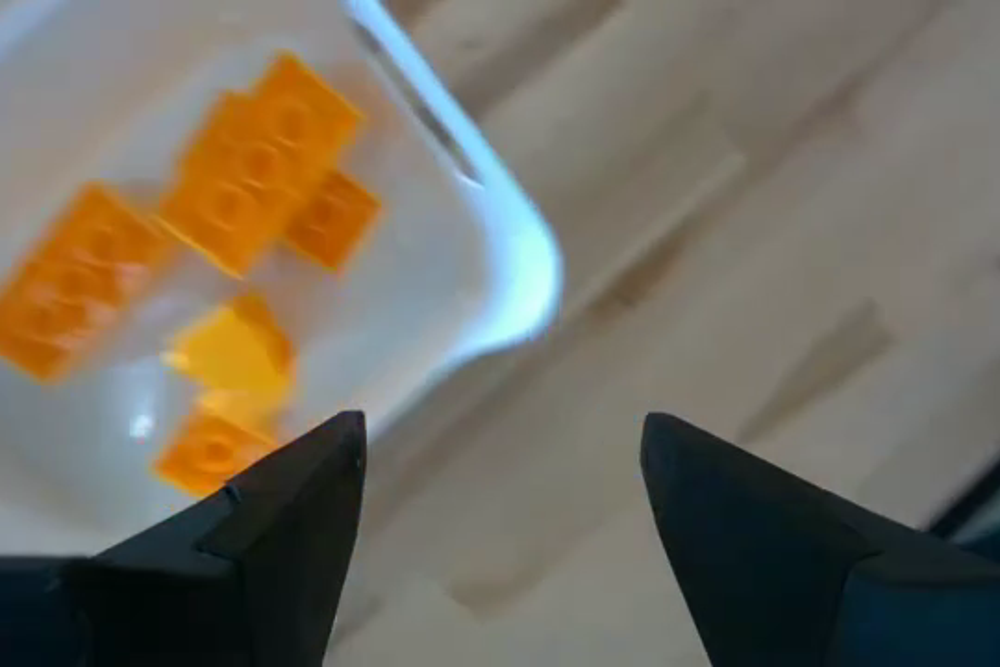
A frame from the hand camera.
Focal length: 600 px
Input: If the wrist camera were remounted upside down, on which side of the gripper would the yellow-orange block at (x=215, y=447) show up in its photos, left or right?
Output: Right.
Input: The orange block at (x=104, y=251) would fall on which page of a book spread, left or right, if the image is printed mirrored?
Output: Right.
